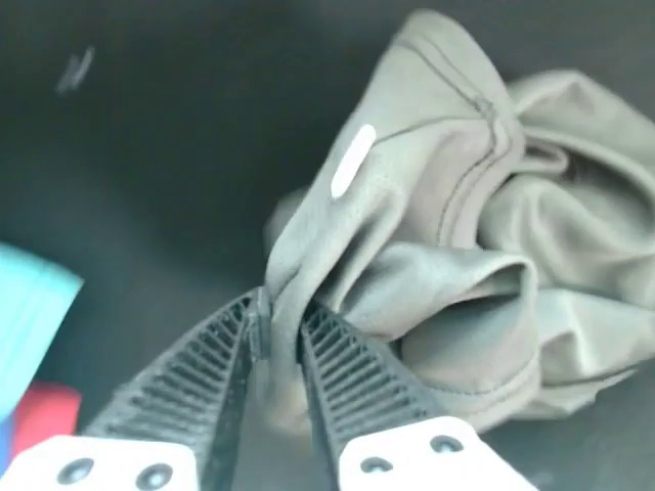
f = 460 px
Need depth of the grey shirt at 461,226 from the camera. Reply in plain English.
The grey shirt at 461,226 sits about 18.5 cm away.
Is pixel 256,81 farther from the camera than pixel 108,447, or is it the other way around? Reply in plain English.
Pixel 256,81, I'd say.
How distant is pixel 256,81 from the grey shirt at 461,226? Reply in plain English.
It comes to 13.0 cm.
